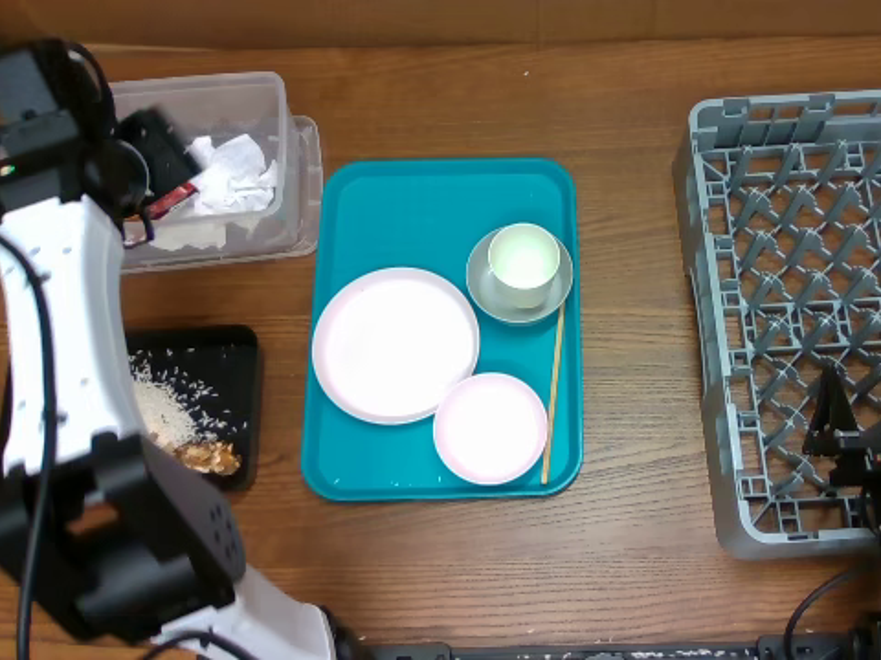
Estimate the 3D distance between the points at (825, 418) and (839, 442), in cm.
6.0
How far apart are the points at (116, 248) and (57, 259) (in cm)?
4.9
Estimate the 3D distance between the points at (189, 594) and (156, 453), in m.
0.090
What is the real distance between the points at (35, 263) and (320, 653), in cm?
35.6
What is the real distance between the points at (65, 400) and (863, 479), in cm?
59.5
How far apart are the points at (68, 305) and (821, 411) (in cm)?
58.1
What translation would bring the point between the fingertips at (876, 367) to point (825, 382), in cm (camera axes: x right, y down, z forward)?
-5.0, 1.2, -1.3
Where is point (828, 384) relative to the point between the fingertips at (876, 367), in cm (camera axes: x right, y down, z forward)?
-5.0, 1.3, -2.2
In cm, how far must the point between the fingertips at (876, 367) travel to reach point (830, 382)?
5.7
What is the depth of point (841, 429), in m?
0.685
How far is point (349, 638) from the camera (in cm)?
70.2
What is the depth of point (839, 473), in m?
0.712
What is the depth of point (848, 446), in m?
0.690
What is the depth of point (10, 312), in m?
0.476
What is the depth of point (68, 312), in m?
0.472
